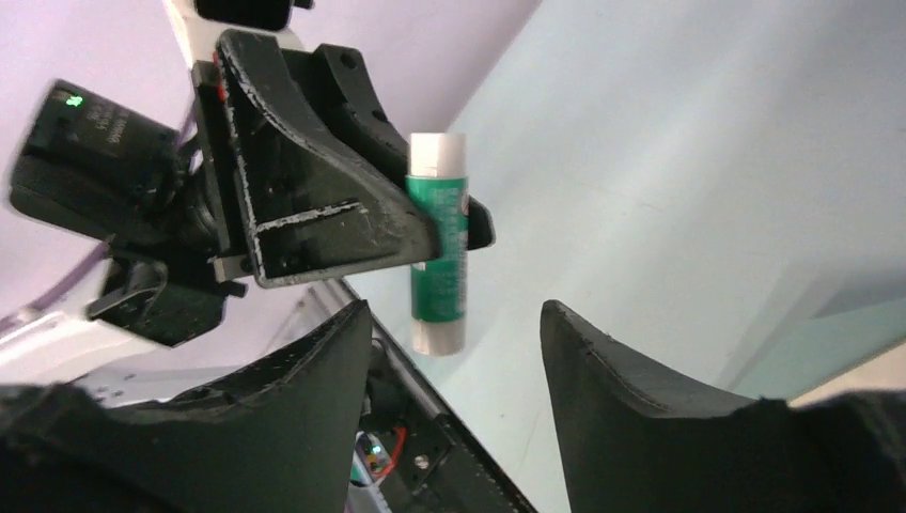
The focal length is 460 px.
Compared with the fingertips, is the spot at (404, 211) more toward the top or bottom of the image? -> Top.
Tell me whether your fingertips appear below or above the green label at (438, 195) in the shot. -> Below.
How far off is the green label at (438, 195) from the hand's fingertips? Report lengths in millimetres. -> Approximately 38 mm.
